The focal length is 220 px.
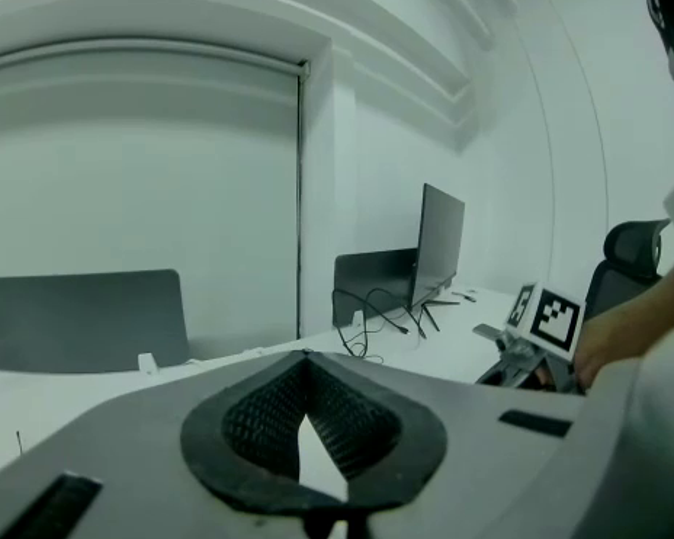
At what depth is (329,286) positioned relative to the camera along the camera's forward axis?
751 mm

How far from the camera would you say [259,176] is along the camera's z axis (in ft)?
2.353

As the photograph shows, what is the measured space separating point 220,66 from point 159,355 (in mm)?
959

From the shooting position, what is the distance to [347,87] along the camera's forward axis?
2.064ft

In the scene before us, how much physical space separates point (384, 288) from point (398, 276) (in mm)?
89

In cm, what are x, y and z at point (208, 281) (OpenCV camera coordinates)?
(-44.5, 4.9, 68.6)

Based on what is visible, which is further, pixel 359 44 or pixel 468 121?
pixel 468 121

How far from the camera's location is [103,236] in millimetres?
448

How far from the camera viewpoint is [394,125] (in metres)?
0.823

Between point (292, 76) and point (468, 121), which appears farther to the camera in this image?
point (468, 121)

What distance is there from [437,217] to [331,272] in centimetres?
38.8

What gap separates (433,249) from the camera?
68.7cm

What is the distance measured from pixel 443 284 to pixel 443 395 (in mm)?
958

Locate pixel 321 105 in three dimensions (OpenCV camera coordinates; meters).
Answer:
(-0.040, -0.591, 0.660)

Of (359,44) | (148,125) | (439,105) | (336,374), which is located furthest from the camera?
(439,105)

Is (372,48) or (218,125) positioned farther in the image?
(372,48)

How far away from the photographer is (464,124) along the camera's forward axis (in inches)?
44.63

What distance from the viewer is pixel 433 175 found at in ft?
3.447

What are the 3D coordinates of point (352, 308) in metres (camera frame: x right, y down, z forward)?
(0.052, 0.131, 0.732)

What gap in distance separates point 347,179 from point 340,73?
1.316 ft

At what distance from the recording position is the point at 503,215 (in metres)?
1.131

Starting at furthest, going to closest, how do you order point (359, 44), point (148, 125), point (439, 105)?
1. point (439, 105)
2. point (359, 44)
3. point (148, 125)

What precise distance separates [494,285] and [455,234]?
582mm
